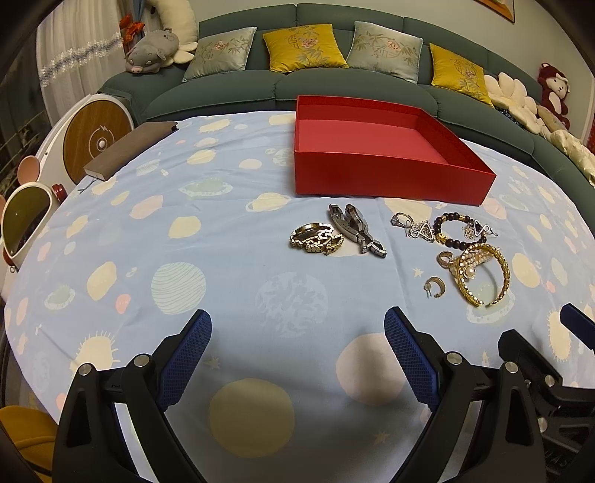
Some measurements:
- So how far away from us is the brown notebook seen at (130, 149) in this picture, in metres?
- about 0.338 metres
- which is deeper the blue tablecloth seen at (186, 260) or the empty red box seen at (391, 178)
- the empty red box
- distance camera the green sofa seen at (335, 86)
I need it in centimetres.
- about 75.7 centimetres
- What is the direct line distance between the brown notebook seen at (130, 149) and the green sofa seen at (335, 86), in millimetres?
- about 792 millimetres
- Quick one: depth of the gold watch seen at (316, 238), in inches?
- about 7.2 inches
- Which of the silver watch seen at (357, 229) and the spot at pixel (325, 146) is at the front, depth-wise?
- the silver watch seen at (357, 229)
